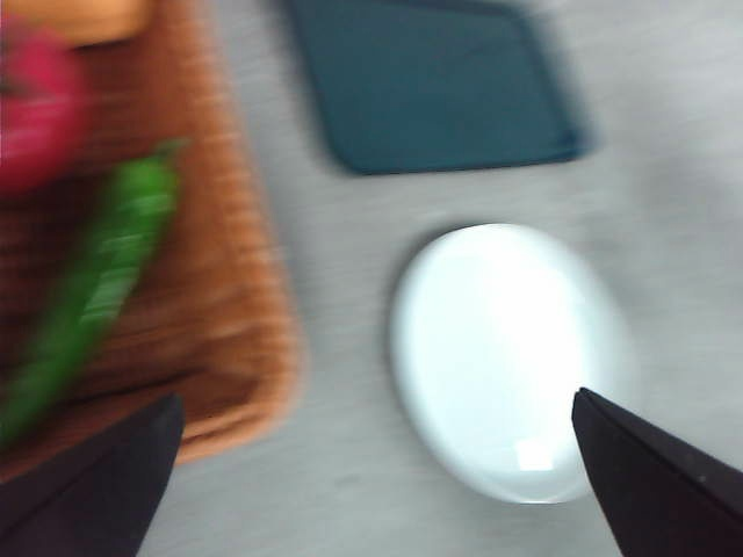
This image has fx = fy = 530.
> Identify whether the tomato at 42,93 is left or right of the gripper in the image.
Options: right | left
left
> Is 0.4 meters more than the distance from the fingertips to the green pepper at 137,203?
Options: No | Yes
Yes
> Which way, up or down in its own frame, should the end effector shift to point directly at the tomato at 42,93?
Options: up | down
up
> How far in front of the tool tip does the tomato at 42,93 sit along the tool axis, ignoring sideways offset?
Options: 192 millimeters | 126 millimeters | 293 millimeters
126 millimeters
